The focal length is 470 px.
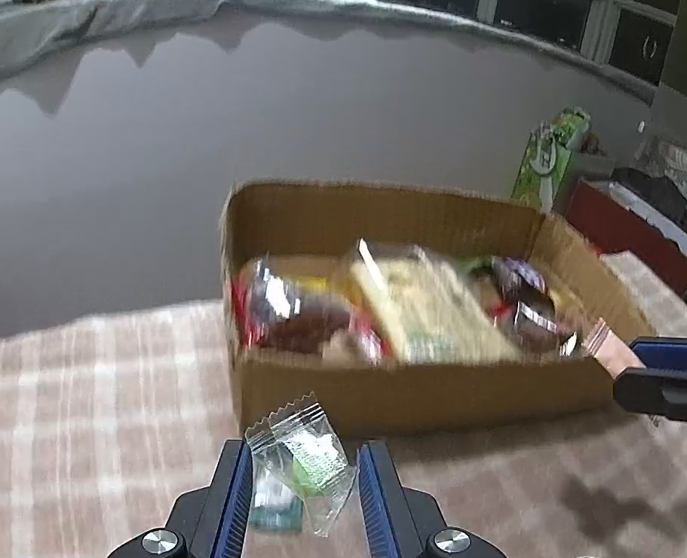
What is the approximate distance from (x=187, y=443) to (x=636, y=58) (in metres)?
2.507

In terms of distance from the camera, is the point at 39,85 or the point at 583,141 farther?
the point at 583,141

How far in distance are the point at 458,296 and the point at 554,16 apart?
197.7 cm

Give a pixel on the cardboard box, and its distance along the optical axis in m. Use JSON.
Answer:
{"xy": [434, 394], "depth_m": 0.213}

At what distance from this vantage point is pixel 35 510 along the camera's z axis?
16.1cm

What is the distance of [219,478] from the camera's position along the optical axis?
3.77 inches

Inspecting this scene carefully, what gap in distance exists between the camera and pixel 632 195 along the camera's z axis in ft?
2.927

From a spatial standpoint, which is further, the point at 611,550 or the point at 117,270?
the point at 117,270

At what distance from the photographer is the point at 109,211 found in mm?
626

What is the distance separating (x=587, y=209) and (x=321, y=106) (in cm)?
57.6

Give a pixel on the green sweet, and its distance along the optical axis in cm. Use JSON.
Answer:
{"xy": [306, 462], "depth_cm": 12.0}

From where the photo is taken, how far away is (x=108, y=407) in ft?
0.716

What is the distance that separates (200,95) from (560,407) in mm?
581

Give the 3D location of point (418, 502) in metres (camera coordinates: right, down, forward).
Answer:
(0.017, 0.047, 0.090)

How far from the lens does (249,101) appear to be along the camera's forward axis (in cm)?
63.4

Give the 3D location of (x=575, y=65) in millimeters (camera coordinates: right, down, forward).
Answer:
(505, -473, 845)

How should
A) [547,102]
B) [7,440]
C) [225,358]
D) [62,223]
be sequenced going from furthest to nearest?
[547,102]
[62,223]
[225,358]
[7,440]

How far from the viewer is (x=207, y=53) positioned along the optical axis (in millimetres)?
567

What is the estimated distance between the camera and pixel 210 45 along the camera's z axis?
1.845 feet
